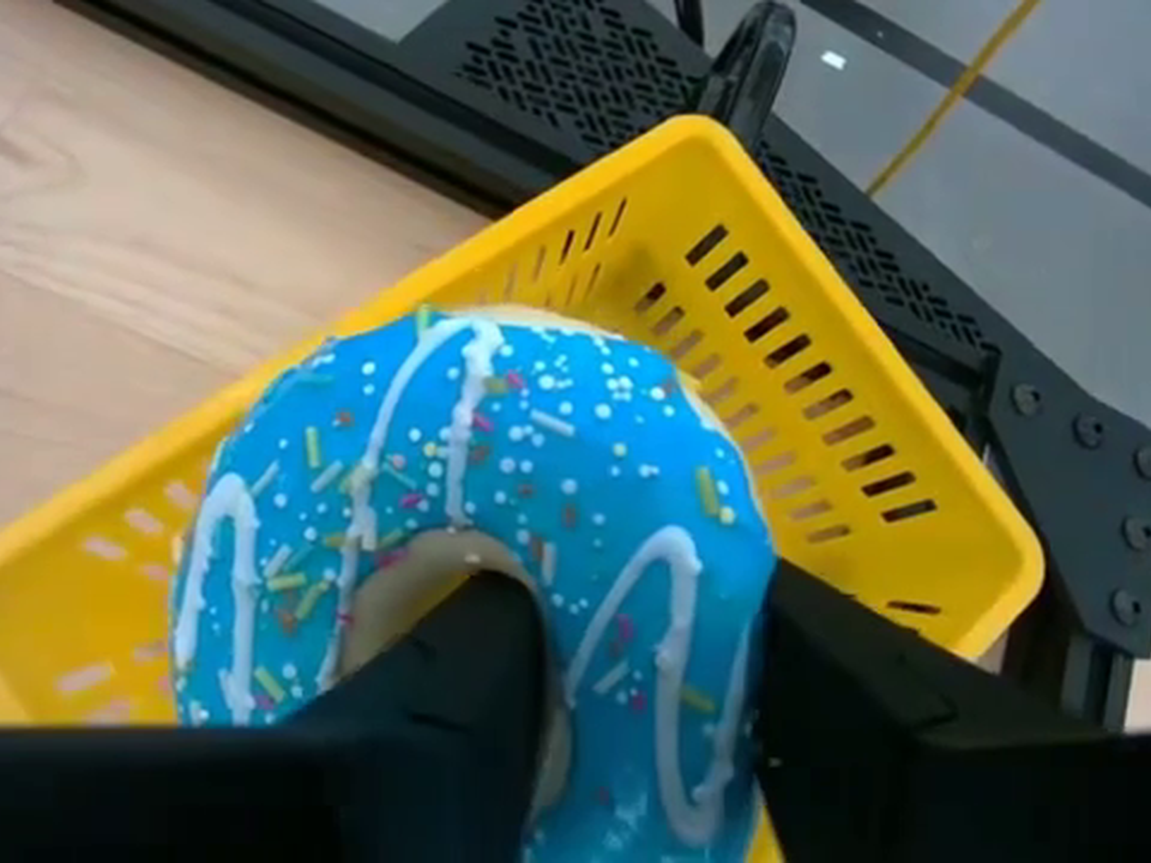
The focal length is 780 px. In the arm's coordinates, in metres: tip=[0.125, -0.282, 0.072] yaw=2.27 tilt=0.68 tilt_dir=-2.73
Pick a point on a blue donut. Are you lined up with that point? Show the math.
Blue donut: at (480, 540)
Spot straight below the gripper: (629, 568)
Gap right in the image ≈ -0.024 m
Gap up in the image ≈ 0.001 m
Image right, in the arm's axes = (cos(yaw), sin(yaw)) = (cos(2.27), sin(2.27)) = (-0.644, 0.765)
Image up, in the arm's axes = (-sin(yaw), cos(yaw)) = (-0.765, -0.644)
Move = gap right × image right + gap up × image up = -0.024 × (-0.644, 0.765) + 0.001 × (-0.765, -0.644) = (0.015, -0.019) m
Goal = tip + move = (0.125, -0.282) + (0.015, -0.019) = (0.140, -0.301) m
Length of the move = √(0.015² + (-0.019)²) = 0.024 m
Lined up (within 0.02 m)? 0.024 ≥ 0.02, so no
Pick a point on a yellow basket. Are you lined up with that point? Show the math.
Yellow basket: at (842, 408)
Spot straight below the gripper: (629, 568)
Gap right in the image ≈ 0.059 m
Gap up in the image ≈ 0.039 m
Image right, in the arm's axes = (cos(yaw), sin(yaw)) = (cos(2.27), sin(2.27)) = (-0.644, 0.765)
Image up, in the arm's axes = (-sin(yaw), cos(yaw)) = (-0.765, -0.644)
Move = gap right × image right + gap up × image up = 0.059 × (-0.644, 0.765) + 0.039 × (-0.765, -0.644) = (-0.068, 0.020) m
Goal = tip + move = (0.125, -0.282) + (-0.068, 0.020) = (0.057, -0.262) m
Length of the move = √((-0.068)² + 0.020²) = 0.071 m
Lined up (within 0.02 m)? 0.071 ≥ 0.02, so no
